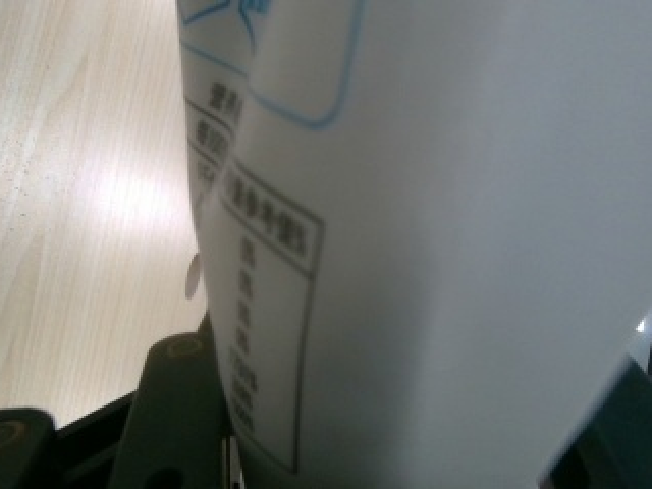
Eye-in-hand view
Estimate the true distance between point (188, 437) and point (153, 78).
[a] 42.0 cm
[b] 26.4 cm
[b]
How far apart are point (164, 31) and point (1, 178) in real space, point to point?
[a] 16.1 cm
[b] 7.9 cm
[a]
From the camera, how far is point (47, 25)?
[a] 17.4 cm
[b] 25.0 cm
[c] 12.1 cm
[a]
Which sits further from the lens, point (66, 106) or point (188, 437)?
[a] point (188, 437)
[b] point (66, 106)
[b]
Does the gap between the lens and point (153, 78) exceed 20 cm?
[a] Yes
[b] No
[a]
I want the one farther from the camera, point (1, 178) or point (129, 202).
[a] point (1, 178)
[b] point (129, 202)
[b]
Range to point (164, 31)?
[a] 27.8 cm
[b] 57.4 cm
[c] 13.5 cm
[a]
